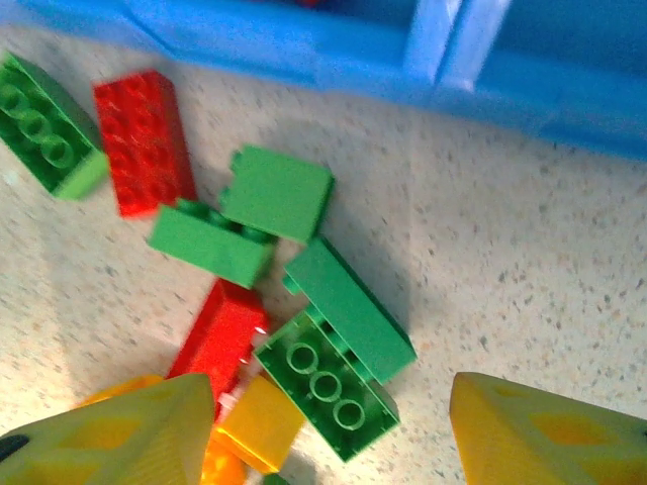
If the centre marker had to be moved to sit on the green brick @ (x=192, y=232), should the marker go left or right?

left

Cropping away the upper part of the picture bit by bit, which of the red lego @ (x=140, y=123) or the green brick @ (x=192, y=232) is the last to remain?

the green brick

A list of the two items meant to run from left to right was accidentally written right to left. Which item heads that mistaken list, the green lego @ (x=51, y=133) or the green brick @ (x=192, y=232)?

the green brick

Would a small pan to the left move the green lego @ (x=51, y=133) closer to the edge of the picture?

no

